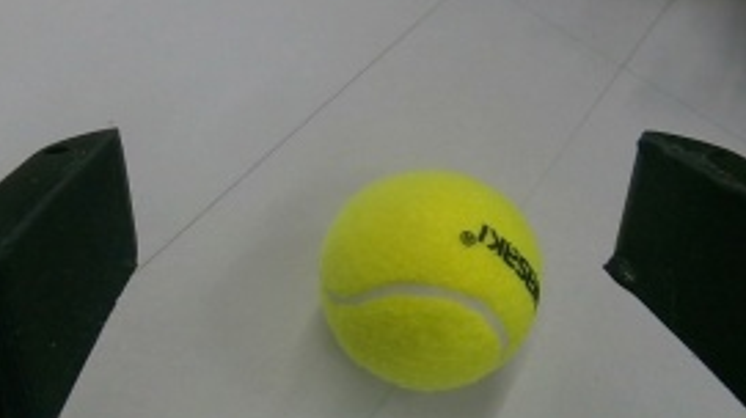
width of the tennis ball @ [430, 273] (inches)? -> Roughly 2.4 in.
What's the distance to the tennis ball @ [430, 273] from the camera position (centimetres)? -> Roughly 15.3 cm.
